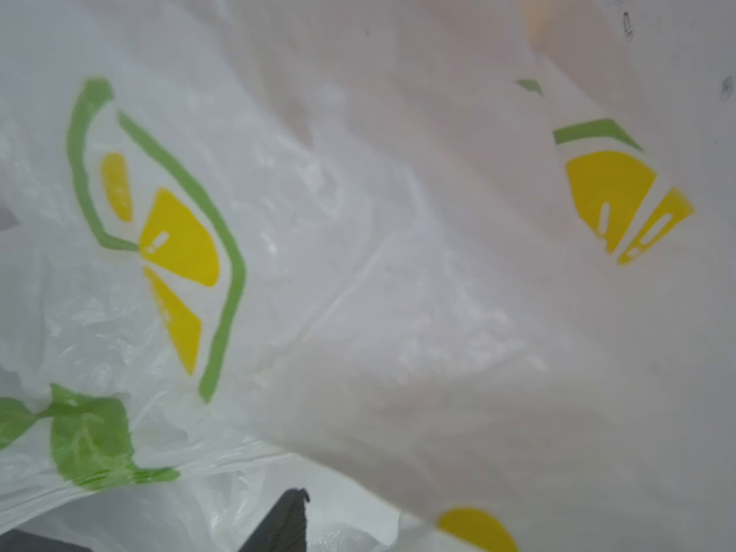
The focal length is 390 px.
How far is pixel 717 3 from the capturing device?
0.561 ft

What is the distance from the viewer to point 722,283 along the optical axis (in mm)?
166

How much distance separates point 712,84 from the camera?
0.170 meters

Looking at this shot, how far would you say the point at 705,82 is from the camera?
6.72 inches

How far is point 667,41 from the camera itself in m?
0.177

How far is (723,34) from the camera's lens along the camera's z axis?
17.0 centimetres

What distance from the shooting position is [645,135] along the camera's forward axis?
0.176m

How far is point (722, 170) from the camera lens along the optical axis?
16.6 centimetres
